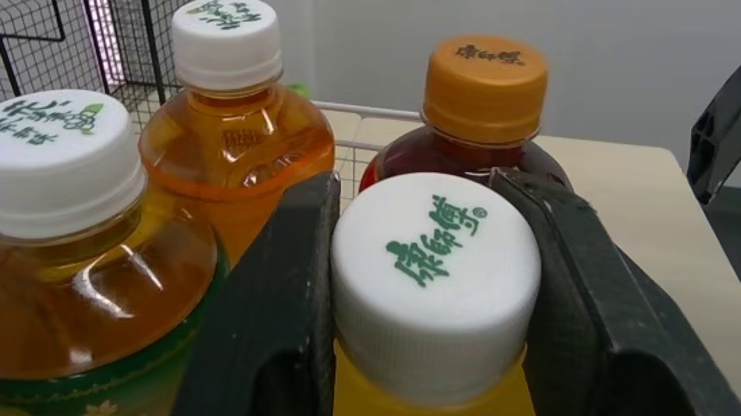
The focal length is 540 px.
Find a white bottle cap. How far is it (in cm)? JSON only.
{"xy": [437, 259], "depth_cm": 7.5}
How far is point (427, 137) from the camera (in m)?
0.147
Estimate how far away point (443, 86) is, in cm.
12.3
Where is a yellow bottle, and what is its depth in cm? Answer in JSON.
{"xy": [239, 137], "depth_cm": 15.7}
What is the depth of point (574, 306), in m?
0.064
